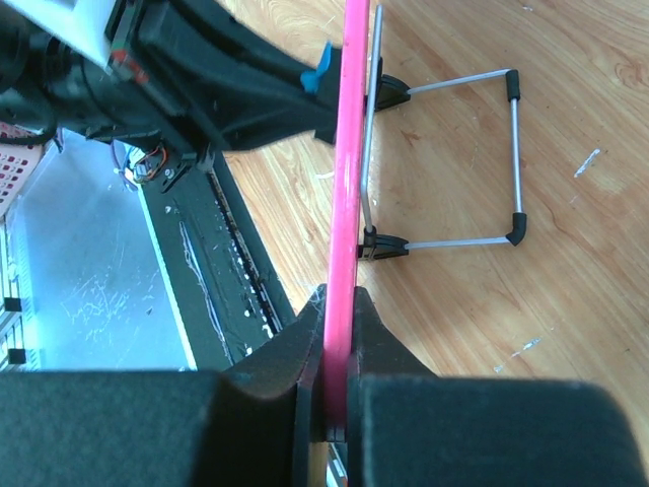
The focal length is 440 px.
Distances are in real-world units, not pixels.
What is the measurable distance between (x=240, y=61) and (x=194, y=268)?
0.365m

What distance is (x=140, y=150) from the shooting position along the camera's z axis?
68.0cm

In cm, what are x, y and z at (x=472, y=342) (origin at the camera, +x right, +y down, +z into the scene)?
(11.7, 7.8, 33.5)

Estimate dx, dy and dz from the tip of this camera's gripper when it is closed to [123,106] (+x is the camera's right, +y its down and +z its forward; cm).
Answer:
(-11.8, -9.5, 10.2)

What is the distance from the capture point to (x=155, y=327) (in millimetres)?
590

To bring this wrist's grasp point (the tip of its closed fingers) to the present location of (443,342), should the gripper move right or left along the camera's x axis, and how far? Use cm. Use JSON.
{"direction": "right", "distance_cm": 9.1}

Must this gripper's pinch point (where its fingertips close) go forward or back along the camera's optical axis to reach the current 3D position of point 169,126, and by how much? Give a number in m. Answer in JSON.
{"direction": "forward", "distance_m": 0.104}

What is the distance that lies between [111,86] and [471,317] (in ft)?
0.949

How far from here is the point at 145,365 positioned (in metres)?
0.585

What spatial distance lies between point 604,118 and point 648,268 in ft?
0.380

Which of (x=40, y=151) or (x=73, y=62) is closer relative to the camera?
(x=73, y=62)

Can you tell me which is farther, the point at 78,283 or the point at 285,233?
the point at 78,283

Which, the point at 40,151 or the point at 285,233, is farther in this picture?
the point at 40,151

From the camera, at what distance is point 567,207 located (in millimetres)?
311

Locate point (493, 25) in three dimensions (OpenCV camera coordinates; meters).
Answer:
(0.153, -0.197, 0.379)

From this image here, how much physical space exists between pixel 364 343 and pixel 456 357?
275 millimetres

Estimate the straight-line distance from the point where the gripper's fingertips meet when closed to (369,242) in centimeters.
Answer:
23.9

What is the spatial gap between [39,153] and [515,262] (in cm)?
99.0

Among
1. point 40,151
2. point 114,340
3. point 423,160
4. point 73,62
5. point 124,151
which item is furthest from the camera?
point 40,151

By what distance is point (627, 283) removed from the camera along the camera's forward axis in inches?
10.93

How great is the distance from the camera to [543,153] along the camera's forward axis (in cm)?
33.0

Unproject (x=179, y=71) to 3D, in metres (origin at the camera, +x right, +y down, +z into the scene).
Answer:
(-0.072, -0.086, 0.224)

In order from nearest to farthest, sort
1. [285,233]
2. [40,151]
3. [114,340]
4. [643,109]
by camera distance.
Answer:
[643,109] → [285,233] → [114,340] → [40,151]

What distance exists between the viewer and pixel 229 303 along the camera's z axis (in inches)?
20.24

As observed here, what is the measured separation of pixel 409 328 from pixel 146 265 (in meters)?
0.418

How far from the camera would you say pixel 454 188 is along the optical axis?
0.370m

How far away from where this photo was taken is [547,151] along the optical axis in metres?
0.328
